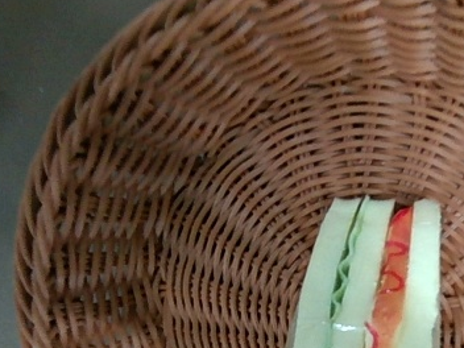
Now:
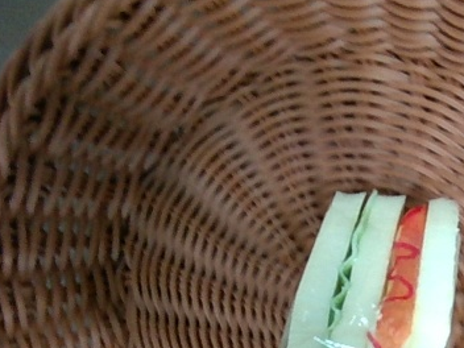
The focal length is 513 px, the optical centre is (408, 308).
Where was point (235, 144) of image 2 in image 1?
[255, 165]
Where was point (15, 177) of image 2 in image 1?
[65, 207]
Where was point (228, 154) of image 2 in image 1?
[249, 175]
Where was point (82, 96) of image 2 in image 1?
[120, 133]
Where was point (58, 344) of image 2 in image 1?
out of view
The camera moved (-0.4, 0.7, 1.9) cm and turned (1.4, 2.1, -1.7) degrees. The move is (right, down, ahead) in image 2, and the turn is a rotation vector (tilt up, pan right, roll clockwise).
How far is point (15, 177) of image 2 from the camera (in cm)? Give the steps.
Match in image 1: (65, 207)
Lens distortion: small
Without the rotation = (65, 207) rotated by (-1.4, -2.1, 1.7) degrees = (42, 207)
Parallax in y = 207 − 177 = 30 px
Pixels from centre = 207 − 308 = -101 px
Depth = (focal length × move down − pixels from centre × move ahead) ÷ parallax = (513 × 0.7 − (-101) × 1.9) ÷ 30 = (359.1 − (-191.9)) ÷ 30 = 551 ÷ 30 = 18.4 cm
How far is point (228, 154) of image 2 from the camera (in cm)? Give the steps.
Match in image 1: (249, 175)
Lens distortion: small
Without the rotation = (249, 175) rotated by (-1.4, -2.1, 1.7) degrees = (233, 182)
Parallax in y = 182 − 154 = 28 px
Pixels from centre = 182 − 308 = -126 px
Depth = (focal length × move down − pixels from centre × move ahead) ÷ parallax = (513 × 0.7 − (-126) × 1.9) ÷ 28 = (359.1 − (-239.4)) ÷ 28 = 598.5 ÷ 28 = 21.4 cm
